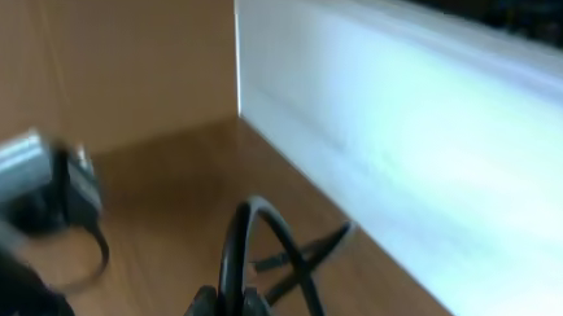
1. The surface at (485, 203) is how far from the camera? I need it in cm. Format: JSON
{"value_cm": 56.3}
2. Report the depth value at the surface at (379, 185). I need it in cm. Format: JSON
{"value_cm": 73.0}
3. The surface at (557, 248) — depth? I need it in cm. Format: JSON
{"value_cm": 50.2}
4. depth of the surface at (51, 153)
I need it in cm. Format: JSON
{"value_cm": 20.0}
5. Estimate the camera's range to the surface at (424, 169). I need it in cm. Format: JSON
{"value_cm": 63.6}
